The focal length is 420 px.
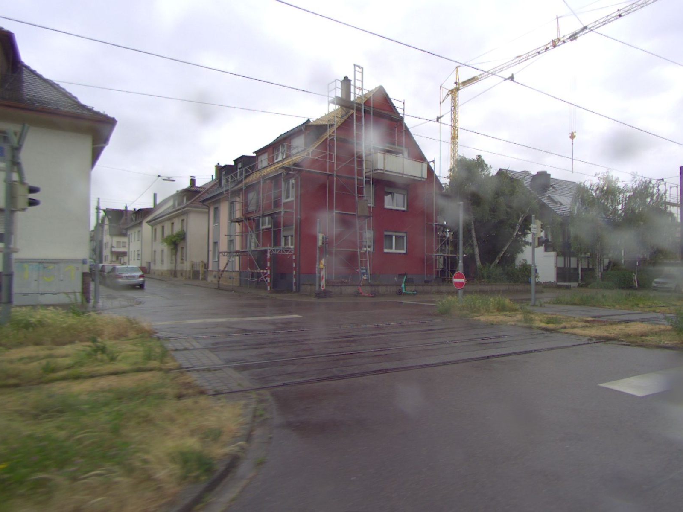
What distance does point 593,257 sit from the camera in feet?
116

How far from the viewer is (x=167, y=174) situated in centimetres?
2804

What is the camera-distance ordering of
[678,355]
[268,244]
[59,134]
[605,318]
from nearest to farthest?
[678,355] < [605,318] < [59,134] < [268,244]

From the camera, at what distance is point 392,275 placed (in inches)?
1059

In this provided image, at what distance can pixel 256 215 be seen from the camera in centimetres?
2740

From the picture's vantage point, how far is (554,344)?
25.6 ft

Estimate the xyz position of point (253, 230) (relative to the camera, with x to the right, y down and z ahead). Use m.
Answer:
(-5.63, -1.55, 27.11)

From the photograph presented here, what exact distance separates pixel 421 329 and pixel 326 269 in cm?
1479

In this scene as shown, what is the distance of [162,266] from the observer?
49.6 metres

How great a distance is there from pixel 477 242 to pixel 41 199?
27351 mm

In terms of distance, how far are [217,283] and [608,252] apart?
37328 millimetres

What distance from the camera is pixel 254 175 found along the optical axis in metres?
25.3

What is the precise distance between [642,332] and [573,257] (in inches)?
1382

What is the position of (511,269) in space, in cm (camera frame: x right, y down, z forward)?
(1193, 86, 2905)

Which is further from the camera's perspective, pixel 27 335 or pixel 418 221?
pixel 418 221

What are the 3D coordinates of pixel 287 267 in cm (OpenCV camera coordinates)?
(-313, 62, 2430)

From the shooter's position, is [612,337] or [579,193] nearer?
[612,337]

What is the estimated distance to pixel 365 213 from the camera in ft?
76.4

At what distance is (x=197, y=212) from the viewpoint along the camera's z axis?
4188 centimetres

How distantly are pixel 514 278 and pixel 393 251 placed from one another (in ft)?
30.1

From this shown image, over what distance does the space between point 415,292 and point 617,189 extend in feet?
70.2

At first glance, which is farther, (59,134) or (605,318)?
(59,134)

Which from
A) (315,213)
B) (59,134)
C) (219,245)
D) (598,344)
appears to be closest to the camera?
(598,344)
